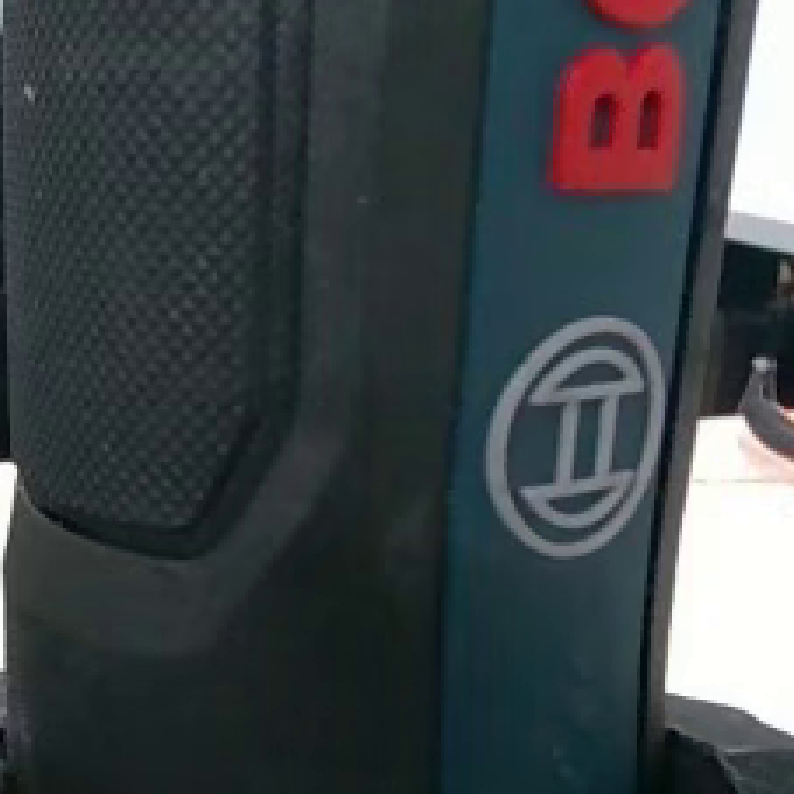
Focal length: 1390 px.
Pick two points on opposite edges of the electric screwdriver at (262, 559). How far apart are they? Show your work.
Real size ≈ 3.3 cm
Edges: (8, 559), (669, 559)
Size in pixels = 669 - 8 = 661 px
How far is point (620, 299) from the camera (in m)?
0.062
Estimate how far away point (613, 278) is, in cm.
6.1
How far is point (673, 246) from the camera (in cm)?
6.3
